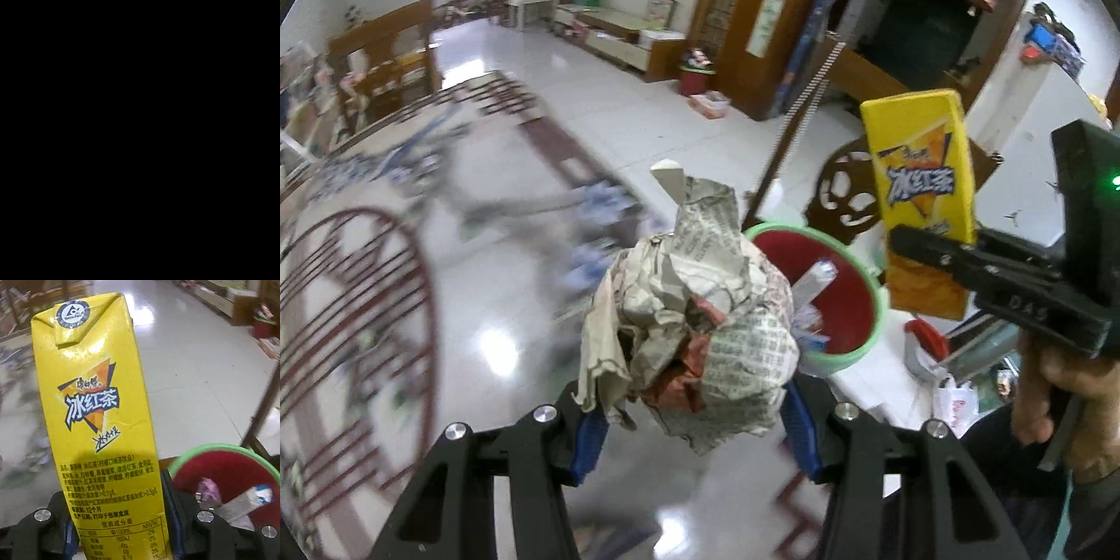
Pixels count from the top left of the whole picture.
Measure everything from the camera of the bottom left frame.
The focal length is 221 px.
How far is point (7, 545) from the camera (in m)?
0.063
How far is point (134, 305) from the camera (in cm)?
269.3
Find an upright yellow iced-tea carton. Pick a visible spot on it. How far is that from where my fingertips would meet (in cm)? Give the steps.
Where the fingertips would meet: at (125, 482), depth ≈ 12.9 cm
Upright yellow iced-tea carton: at (102, 416), depth ≈ 7.1 cm
Ahead = object depth − fingertip depth = 7.1 − 12.9 = -5.8 cm
Right of the fingertips ≈ -0.8 cm
Down from the fingertips ≈ -3.8 cm
Total distance = √(ahead² + right² + down²) = √((-5.8)² + (-0.8)² + (-3.8)²) = 7.0 cm
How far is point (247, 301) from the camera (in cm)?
184.7
